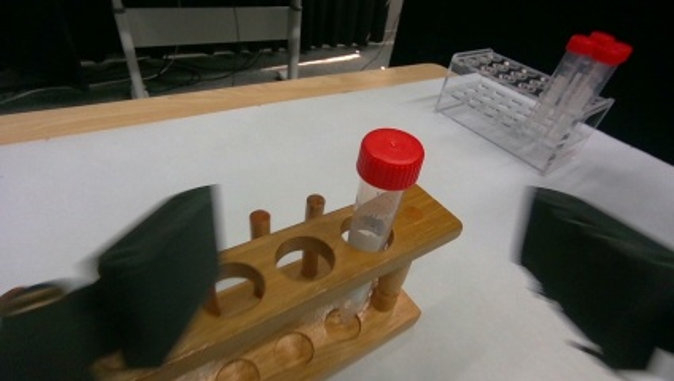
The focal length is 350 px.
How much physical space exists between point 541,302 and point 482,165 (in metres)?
0.163

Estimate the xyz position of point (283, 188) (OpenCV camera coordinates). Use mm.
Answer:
(-45, -3, 293)

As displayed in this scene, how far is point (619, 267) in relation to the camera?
60 millimetres

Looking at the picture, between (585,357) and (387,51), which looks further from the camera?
(387,51)

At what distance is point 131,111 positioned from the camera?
1.279 feet

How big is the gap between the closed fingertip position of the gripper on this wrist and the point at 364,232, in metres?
0.022

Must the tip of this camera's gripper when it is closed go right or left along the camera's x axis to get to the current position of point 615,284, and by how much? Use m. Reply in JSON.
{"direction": "right", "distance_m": 0.040}

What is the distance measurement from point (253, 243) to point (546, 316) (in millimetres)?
205

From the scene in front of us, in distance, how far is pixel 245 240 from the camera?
24.5 centimetres

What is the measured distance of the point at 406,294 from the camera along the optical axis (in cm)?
20.9

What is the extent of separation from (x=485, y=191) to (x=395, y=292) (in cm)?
18.4

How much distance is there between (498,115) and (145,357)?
414 millimetres

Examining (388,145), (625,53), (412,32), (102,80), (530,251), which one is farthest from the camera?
(102,80)

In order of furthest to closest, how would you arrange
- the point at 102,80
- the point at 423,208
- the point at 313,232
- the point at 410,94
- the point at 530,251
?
the point at 102,80 > the point at 410,94 > the point at 423,208 > the point at 313,232 > the point at 530,251

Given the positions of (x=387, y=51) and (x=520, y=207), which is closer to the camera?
(x=520, y=207)

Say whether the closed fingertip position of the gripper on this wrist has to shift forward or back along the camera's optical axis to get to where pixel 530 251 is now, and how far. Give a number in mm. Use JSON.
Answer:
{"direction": "back", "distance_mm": 31}

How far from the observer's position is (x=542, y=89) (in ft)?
1.176

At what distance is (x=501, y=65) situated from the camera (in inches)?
15.77

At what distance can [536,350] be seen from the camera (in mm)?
209

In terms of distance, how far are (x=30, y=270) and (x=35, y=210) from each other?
2.24 inches

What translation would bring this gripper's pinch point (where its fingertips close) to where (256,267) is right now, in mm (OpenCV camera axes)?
(-39, 20, 12)

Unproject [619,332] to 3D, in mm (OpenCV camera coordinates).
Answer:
(51, 25, 61)

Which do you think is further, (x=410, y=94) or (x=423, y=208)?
(x=410, y=94)

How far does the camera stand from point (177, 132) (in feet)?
1.100

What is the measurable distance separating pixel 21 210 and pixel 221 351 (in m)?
0.230

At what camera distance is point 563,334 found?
21.9 cm

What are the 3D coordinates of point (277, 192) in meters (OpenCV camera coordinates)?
(-0.050, 0.001, 0.287)
